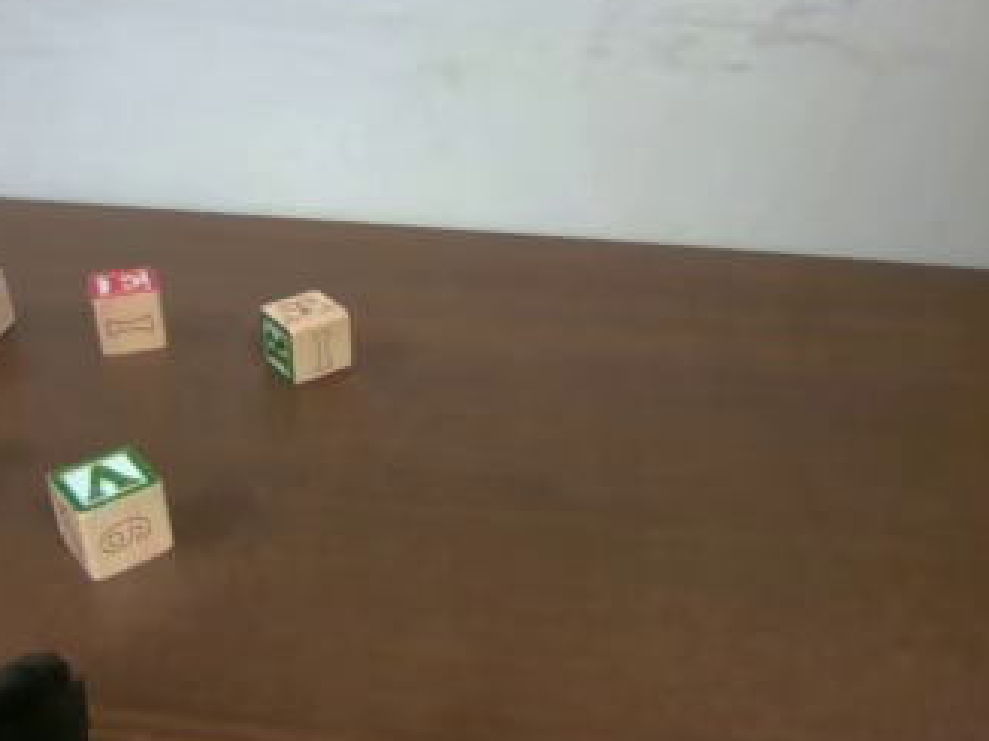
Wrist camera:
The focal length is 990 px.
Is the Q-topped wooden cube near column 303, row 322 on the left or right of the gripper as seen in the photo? Easy: left.
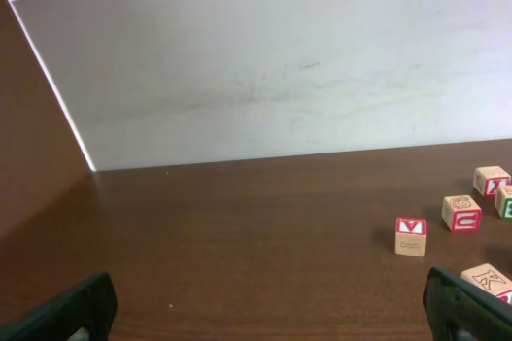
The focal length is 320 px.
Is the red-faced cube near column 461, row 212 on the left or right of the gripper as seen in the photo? Easy: right.
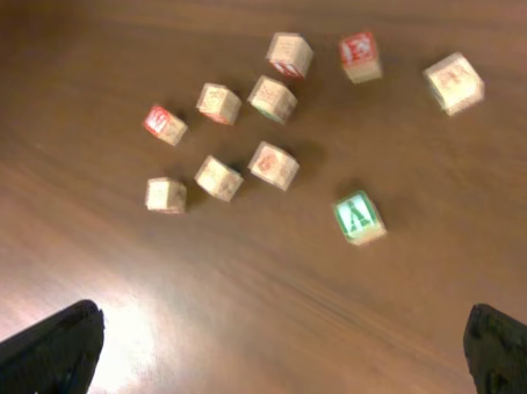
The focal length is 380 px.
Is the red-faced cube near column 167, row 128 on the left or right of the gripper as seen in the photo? Easy: left.
